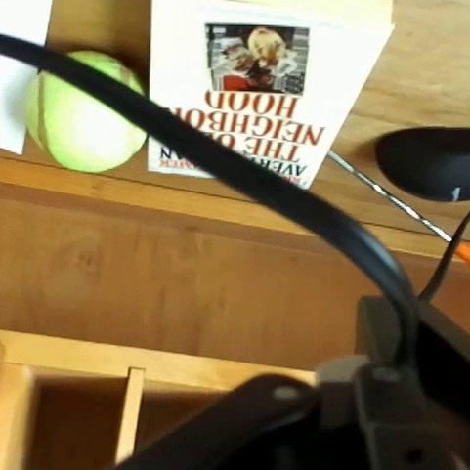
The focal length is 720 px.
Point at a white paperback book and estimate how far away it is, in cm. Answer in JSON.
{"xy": [259, 68], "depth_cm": 34.8}
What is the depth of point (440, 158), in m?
0.411
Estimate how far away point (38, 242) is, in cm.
54.6
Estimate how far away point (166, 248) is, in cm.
56.4
